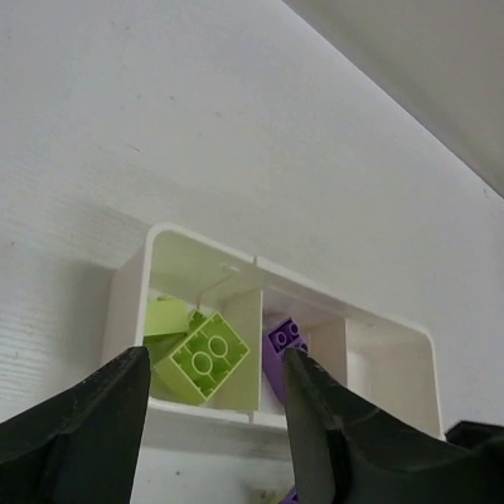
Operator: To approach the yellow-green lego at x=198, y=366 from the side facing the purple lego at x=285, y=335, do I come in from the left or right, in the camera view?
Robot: right
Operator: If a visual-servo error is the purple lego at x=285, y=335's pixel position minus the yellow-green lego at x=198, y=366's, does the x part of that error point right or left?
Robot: right
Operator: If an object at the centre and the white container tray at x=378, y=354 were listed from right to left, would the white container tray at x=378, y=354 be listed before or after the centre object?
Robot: before
